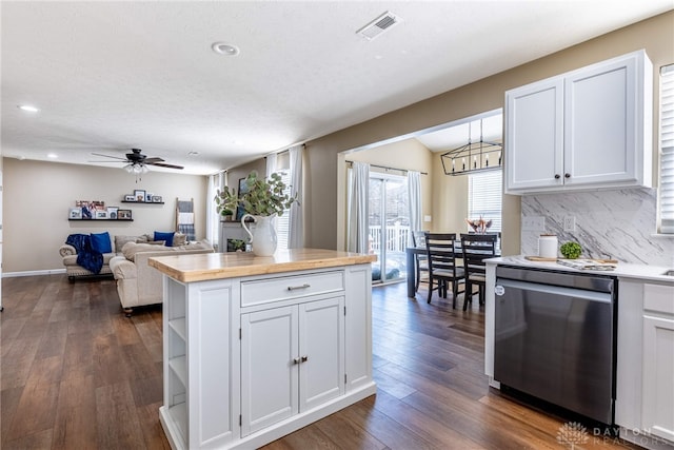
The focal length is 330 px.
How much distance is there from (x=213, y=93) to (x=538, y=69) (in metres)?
2.97

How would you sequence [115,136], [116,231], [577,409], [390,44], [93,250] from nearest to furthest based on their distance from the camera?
[577,409], [390,44], [115,136], [93,250], [116,231]

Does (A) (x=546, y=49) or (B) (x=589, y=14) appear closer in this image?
(B) (x=589, y=14)

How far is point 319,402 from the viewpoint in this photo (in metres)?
2.02

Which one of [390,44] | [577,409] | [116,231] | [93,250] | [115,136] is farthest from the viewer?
[116,231]

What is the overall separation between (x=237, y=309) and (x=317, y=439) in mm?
865

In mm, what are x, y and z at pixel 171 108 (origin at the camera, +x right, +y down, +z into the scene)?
(-1910, -1346, 3758)

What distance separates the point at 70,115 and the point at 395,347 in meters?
4.64

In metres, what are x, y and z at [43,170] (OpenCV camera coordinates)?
(-6.45, -1.20, 7.18)

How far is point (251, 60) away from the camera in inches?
104

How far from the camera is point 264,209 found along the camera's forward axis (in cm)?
221

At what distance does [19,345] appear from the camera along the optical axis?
3129mm

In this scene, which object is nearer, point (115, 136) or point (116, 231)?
point (115, 136)

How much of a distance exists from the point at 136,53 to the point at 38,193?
681 cm

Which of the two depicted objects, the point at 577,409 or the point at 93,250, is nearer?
the point at 577,409

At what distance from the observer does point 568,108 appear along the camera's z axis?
2.15 meters

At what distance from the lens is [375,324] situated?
12.5 feet

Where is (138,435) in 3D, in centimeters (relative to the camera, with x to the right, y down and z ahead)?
(-112, 119, 184)

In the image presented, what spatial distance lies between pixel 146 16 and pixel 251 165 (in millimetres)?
5003

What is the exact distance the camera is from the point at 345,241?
4.99 metres

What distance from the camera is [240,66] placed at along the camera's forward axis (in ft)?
9.05

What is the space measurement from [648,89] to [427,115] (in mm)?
1820

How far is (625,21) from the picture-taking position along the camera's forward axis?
214 centimetres
